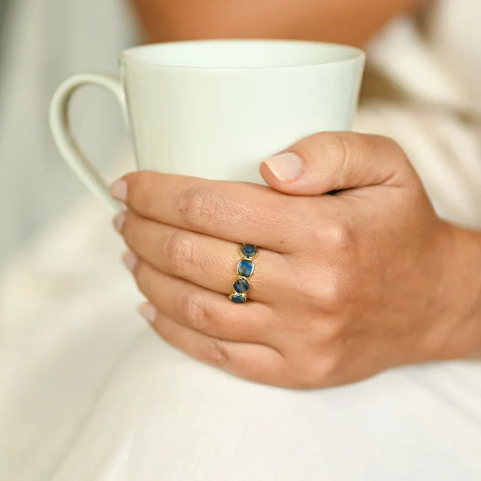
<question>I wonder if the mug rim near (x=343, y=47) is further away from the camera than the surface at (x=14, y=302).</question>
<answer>No.</answer>
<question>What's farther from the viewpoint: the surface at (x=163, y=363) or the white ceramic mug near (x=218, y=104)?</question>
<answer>The surface at (x=163, y=363).</answer>
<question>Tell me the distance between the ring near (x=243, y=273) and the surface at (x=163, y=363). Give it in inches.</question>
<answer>2.1 in.</answer>
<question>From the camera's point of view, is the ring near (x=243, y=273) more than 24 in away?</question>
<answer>No.</answer>
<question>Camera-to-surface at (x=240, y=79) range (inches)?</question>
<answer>11.1 in.</answer>
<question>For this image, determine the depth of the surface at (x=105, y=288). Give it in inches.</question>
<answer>16.9 in.</answer>
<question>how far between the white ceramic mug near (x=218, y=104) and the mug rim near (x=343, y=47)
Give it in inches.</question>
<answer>2.5 in.</answer>
